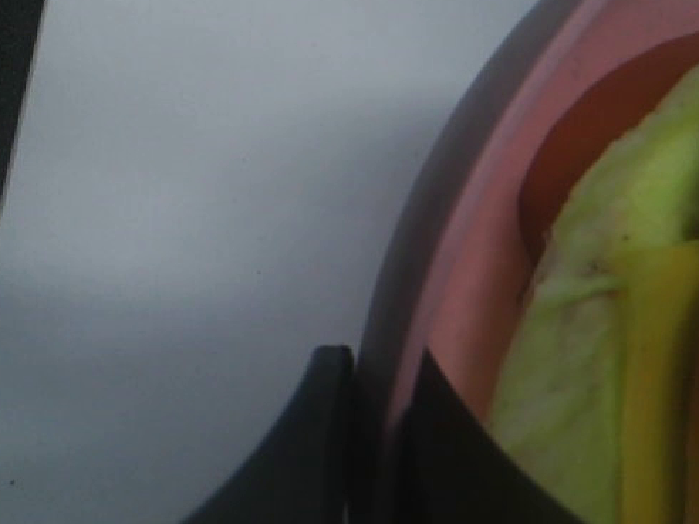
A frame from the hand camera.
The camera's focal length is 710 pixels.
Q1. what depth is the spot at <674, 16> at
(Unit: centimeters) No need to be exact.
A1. 13

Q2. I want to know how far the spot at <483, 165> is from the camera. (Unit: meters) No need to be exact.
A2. 0.09

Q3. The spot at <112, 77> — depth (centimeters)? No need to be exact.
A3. 23

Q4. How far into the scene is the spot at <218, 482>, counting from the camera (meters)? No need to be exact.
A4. 0.27

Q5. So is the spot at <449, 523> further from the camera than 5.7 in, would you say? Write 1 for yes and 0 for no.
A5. 0

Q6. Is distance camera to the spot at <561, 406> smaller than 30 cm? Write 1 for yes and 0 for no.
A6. 1

